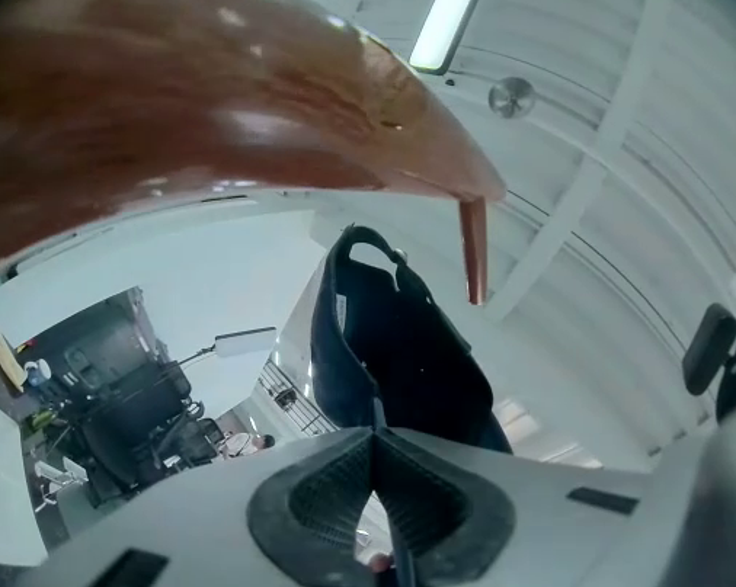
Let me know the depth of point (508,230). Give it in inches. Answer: 46.0 inches
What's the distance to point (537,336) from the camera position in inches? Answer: 46.8 inches
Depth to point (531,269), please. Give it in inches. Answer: 39.4 inches
